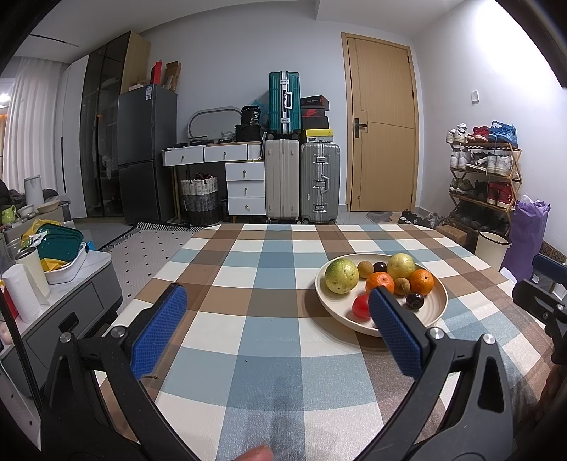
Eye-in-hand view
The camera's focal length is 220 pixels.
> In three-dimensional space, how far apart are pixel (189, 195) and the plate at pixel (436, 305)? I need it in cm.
My estimate is 199.0 cm.
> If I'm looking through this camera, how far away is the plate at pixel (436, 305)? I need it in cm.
Roughly 22.6 cm.
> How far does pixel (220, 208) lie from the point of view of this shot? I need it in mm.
Approximately 2070 mm.
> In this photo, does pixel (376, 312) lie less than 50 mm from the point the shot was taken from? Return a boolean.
False
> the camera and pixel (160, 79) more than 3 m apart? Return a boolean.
False
